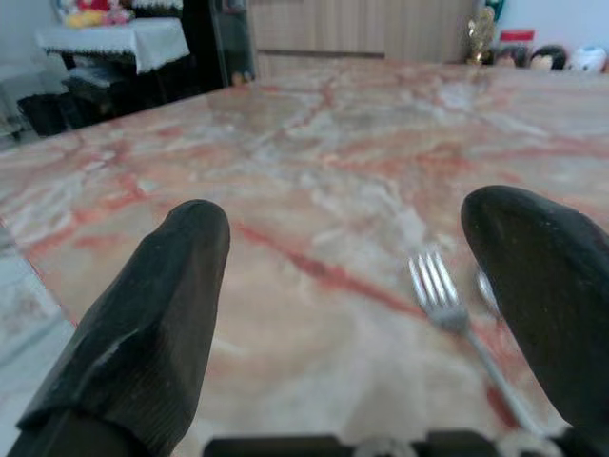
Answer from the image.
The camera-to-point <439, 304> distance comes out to 9.0 inches.
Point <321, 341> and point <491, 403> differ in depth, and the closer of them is point <491, 403>.
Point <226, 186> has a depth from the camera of 15.7 inches.
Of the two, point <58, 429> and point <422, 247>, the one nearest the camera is point <58, 429>.
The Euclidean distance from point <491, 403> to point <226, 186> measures 11.9 inches.
